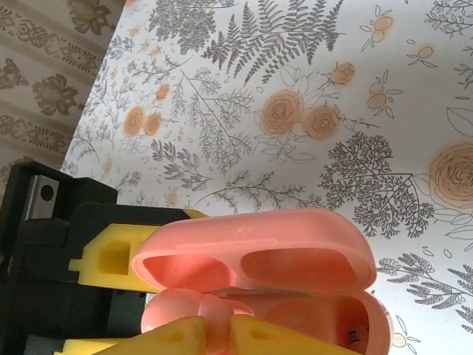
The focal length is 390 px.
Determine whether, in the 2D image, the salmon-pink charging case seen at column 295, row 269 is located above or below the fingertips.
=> above
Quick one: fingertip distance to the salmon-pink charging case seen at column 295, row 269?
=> 2.5 centimeters
